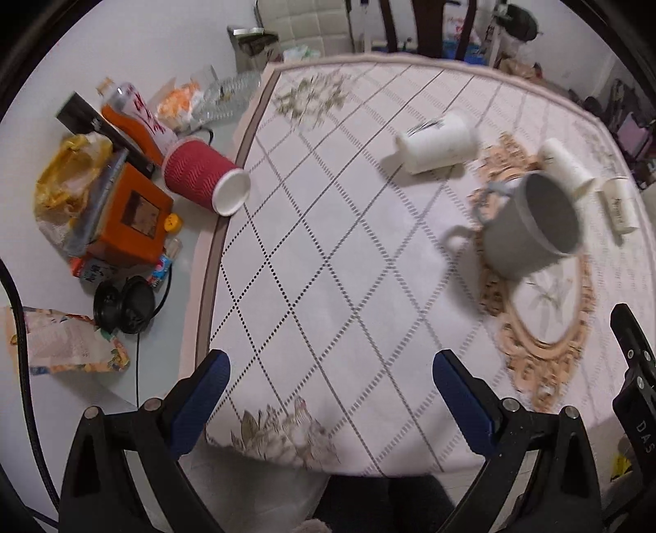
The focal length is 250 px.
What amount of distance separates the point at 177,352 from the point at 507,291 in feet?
1.338

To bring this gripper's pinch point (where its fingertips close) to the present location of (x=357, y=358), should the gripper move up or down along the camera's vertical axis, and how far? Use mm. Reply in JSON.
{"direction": "down", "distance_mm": 45}

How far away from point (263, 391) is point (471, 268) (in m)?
0.261

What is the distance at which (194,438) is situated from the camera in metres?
0.070

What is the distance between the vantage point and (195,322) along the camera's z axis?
0.277m

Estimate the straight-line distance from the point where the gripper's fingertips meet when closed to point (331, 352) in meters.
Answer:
0.121

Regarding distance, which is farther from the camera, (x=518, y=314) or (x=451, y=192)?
(x=451, y=192)

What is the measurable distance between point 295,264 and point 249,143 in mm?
223

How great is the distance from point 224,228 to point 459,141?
1.003 ft

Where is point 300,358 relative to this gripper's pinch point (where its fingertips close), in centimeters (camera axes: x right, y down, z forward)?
(-3.0, 4.7, 11.7)

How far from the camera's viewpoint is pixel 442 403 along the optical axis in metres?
0.213

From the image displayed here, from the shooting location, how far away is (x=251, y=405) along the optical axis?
24.1cm

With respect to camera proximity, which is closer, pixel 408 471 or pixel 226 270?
pixel 408 471

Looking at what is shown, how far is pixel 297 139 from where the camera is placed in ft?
1.063

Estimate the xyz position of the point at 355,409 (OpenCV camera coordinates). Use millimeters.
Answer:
(26, 131, 225)

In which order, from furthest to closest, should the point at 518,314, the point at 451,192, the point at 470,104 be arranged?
the point at 470,104
the point at 451,192
the point at 518,314

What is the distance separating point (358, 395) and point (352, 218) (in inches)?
7.45

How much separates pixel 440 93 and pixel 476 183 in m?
0.205

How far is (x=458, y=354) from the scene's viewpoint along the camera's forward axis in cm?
22.3

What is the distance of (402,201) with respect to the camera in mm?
274

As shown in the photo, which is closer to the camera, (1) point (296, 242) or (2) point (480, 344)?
(2) point (480, 344)

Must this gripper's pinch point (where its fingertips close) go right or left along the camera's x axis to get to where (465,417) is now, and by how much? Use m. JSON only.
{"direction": "right", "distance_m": 0.053}

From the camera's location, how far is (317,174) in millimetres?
301

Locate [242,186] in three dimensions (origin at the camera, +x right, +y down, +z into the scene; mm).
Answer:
(-110, -116, 290)

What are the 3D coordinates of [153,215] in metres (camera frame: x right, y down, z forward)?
(-0.259, -0.093, 0.295)

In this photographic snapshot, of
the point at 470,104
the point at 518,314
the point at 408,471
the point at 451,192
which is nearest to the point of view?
the point at 408,471

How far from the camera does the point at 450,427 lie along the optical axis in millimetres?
204
